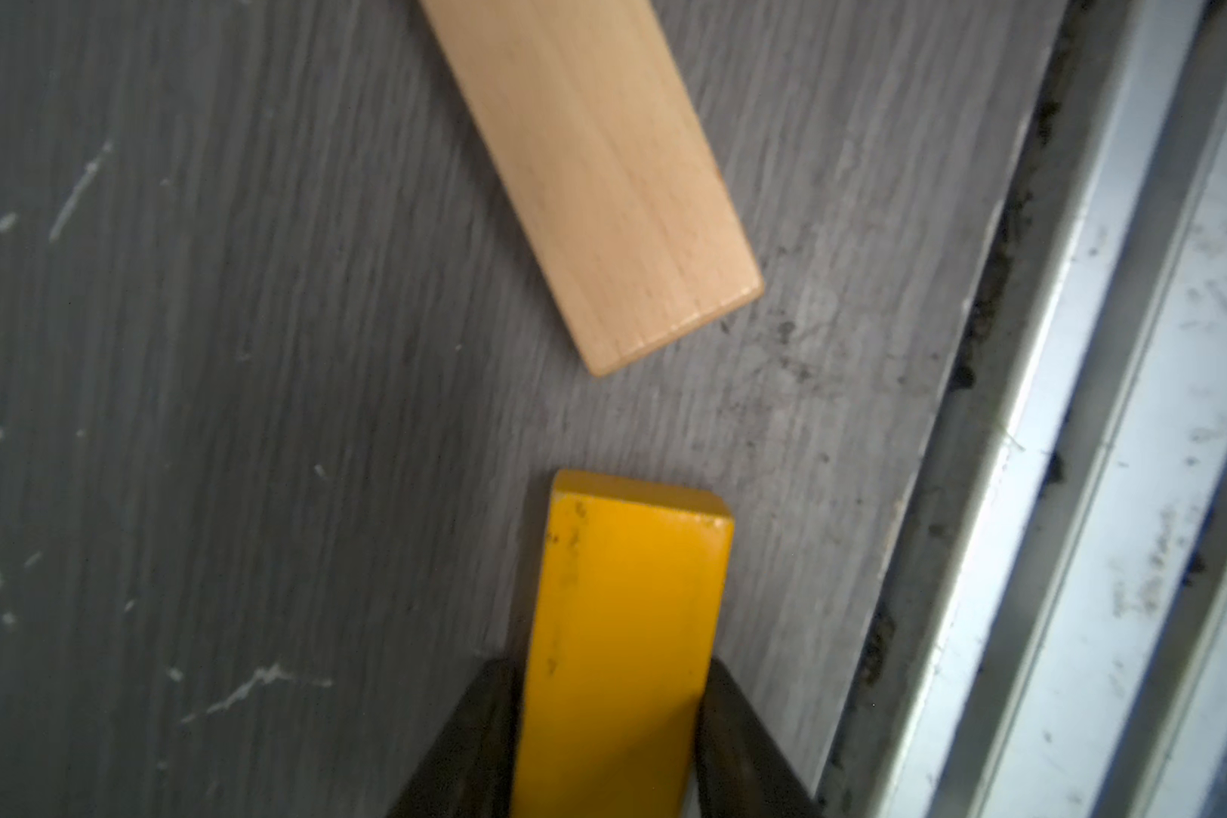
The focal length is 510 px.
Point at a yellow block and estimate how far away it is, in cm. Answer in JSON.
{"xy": [637, 540], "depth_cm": 7.8}
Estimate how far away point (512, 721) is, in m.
0.092
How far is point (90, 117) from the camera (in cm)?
8.8
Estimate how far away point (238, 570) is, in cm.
9.7
